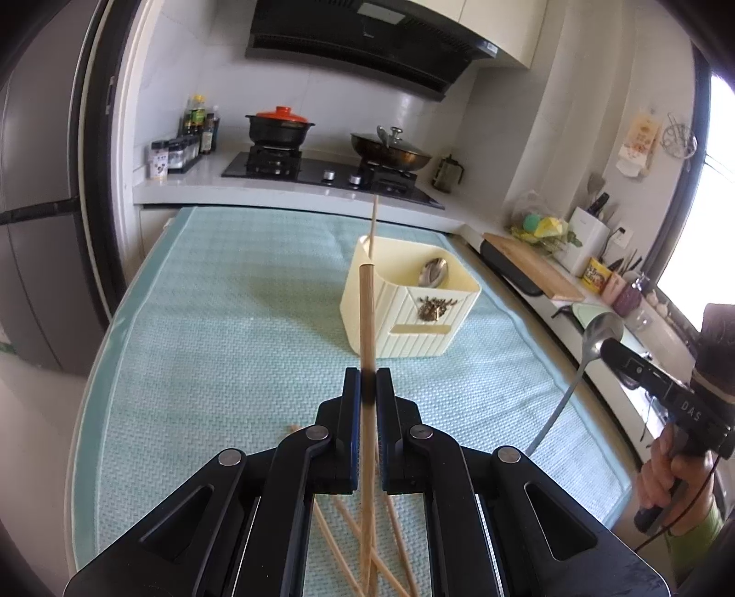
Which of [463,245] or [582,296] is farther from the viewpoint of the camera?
[463,245]

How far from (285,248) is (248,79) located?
92.1cm

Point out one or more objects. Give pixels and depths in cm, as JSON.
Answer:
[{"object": "cream holder", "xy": [414, 317], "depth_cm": 35.6}, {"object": "wooden chopstick", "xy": [366, 317], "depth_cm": 15.0}, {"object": "spoon bowl", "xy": [432, 272], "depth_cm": 45.4}]

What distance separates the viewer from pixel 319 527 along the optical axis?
198 millimetres

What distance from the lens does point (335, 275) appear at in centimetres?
53.7

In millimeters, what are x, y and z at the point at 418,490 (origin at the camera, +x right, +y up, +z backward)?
(15, -52, -66)

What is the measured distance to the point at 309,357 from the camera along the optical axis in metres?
0.366

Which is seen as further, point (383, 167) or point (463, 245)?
point (383, 167)

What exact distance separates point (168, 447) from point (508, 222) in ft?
4.083

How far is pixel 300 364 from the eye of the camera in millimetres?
352

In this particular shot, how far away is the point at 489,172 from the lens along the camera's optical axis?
3.443 ft

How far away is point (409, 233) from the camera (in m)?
0.811

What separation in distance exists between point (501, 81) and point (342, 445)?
1466mm

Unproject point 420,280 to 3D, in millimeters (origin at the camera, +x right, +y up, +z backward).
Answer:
(92, 39, -464)

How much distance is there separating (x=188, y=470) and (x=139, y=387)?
119mm

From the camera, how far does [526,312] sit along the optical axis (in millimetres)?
641

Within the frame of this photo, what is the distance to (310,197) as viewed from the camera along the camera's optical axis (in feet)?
2.341

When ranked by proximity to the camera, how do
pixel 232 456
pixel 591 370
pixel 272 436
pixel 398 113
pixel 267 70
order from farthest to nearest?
pixel 398 113 → pixel 267 70 → pixel 591 370 → pixel 272 436 → pixel 232 456
